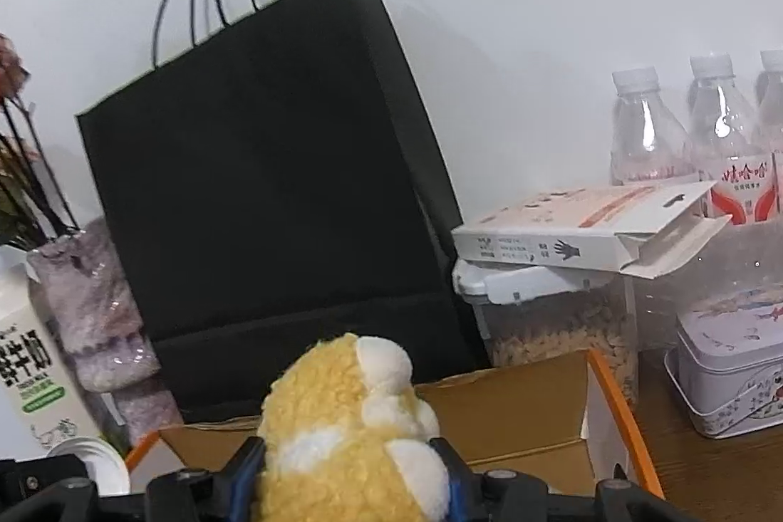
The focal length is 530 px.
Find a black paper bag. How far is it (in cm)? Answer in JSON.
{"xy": [268, 224], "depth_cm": 33.8}
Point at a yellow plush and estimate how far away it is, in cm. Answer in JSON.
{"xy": [351, 513], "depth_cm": 9.5}
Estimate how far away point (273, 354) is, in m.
0.380
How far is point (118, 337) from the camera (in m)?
0.427
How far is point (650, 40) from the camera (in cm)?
29.6
